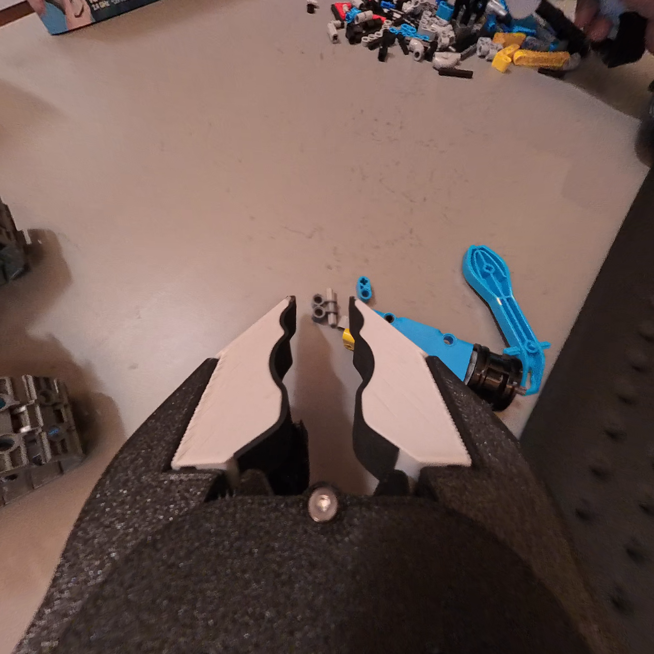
Query: Is it the case that the tracked model at (32,432) is closer to the camera than the small blue link at (364,286)? Reply YES or NO.
Result: YES
Query: What's the depth to the dark studded mat at (601,424)?
Result: 13.9 cm
Query: is point (358,455) behind point (162,137) depth-wise
Reply YES or NO.
Result: NO
Query: Distance between the tracked model at (32,432) and the small blue link at (364,286) please
Result: 16.4 cm
